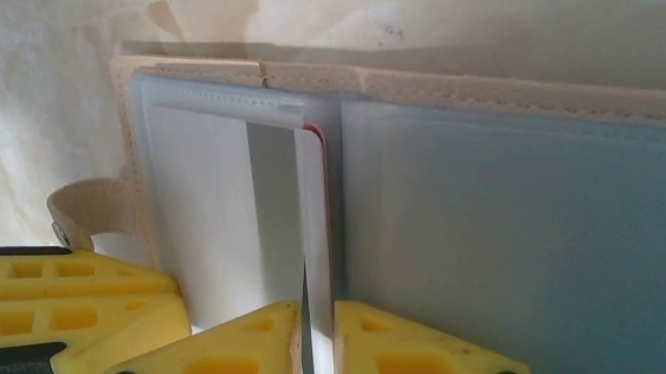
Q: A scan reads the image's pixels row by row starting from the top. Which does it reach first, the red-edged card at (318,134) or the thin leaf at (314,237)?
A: the red-edged card
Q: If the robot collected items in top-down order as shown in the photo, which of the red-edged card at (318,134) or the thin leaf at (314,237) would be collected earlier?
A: the red-edged card
